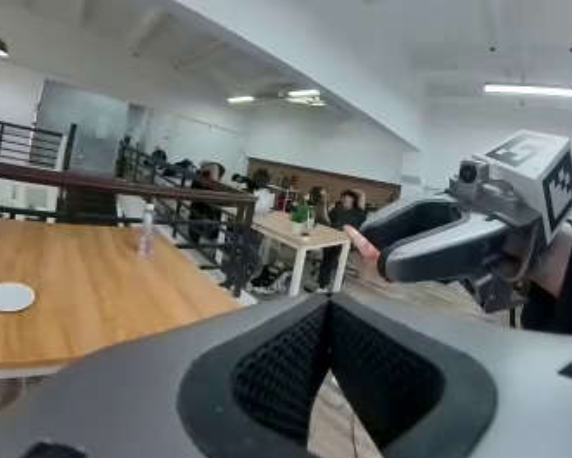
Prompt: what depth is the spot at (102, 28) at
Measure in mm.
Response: 3970 mm.

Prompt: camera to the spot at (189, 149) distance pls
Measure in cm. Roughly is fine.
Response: 603 cm.

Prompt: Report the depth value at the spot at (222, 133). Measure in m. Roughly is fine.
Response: 6.09 m.

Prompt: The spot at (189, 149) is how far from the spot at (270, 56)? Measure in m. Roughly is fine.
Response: 4.93 m.

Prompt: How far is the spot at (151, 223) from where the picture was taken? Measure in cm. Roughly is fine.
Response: 112 cm.

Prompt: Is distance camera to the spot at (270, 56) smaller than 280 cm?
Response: Yes.

